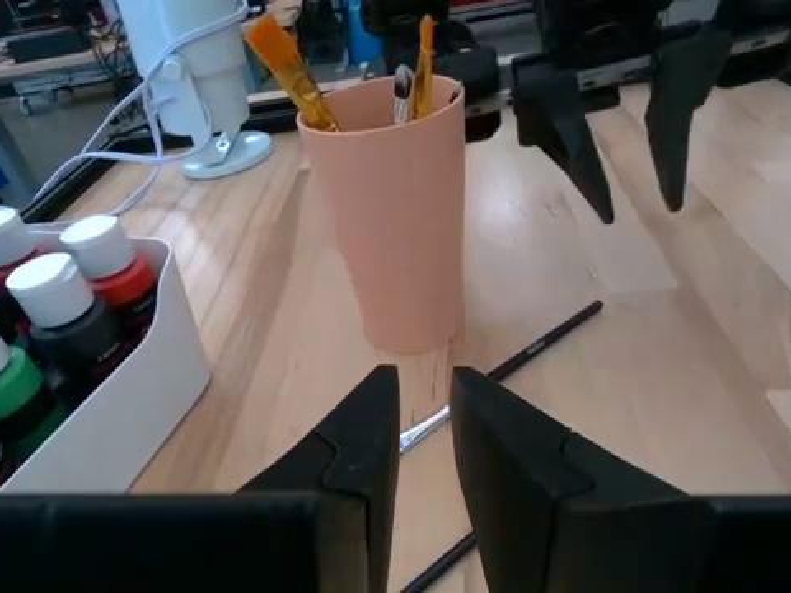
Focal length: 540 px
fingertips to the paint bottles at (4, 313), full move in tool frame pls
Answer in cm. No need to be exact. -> It's 21 centimetres to the left, 5 centimetres down and 16 centimetres forward.
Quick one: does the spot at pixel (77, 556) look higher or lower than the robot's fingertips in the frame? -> The spot at pixel (77, 556) is lower in the frame.
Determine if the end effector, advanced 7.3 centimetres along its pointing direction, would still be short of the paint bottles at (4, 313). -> Yes.
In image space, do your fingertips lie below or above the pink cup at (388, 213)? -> In the photo, the fingertips are below the pink cup at (388, 213).
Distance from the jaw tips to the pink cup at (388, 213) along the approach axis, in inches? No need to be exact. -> 6 inches or so.
